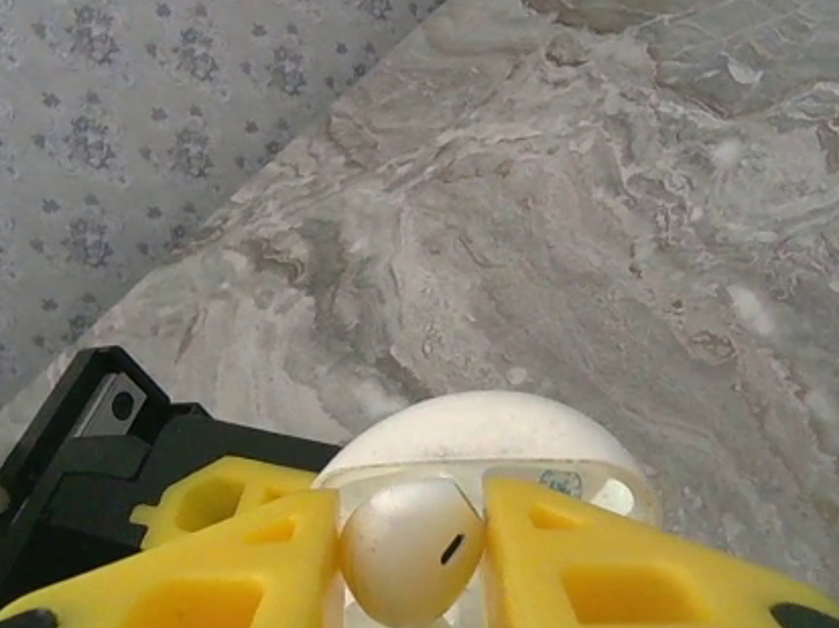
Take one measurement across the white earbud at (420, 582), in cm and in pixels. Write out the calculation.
Real size ≈ 1.3 cm
Endpoints: (344, 574), (463, 587)
Size in the image = √((463 − 344)² + (587 − 574)²) = 120 px
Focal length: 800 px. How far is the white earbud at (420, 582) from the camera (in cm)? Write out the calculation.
Depth = focal length × real size ÷ size in the image = 800 × 1.3 ÷ 120 = 8.7 cm
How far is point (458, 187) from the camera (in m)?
0.53
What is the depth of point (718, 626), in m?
0.06
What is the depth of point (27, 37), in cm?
60.4
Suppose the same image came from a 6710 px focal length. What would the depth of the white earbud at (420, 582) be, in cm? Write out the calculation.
Depth = focal length × real size ÷ size in the image = 6710 × 1.3 ÷ 120 = 72.7 cm
